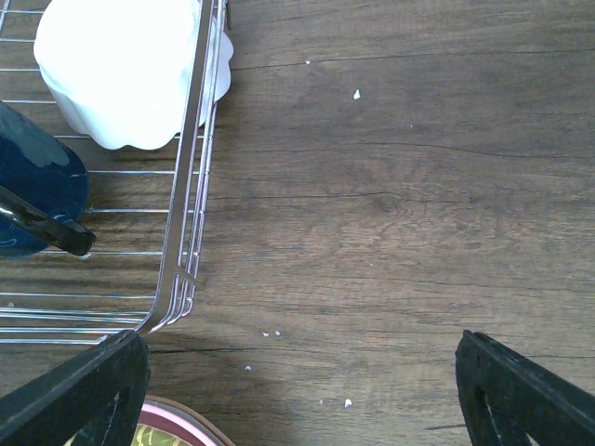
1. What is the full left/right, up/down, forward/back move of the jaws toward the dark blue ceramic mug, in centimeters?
left by 15.7 cm, up by 0.2 cm and forward by 13.5 cm
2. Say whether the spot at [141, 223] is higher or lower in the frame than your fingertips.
higher
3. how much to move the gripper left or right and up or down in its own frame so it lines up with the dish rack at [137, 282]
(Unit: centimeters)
left by 12.1 cm and down by 8.2 cm
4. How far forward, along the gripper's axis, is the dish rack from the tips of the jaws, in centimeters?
15.0 cm
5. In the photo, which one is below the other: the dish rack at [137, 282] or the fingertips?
the fingertips
